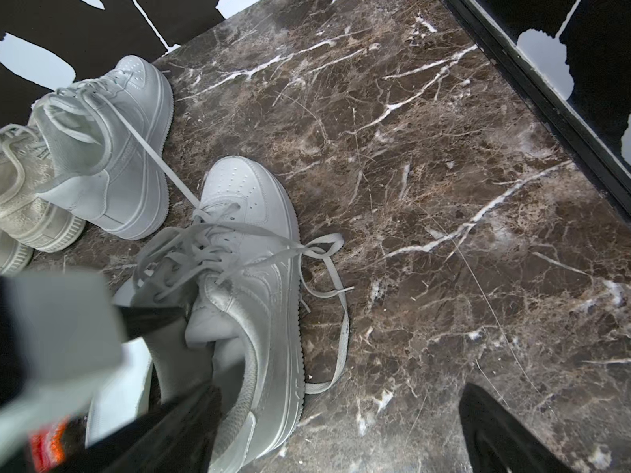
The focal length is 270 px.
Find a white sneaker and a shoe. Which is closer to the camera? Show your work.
White sneaker: pixel (104, 120), depth ≈ 29.7 cm
Shoe: pixel (236, 253), depth ≈ 22.3 cm
Compare the depths: 22.3 < 29.7
Closer: shoe
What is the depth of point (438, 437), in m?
0.222
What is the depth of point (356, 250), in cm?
28.5
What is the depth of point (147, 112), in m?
0.368
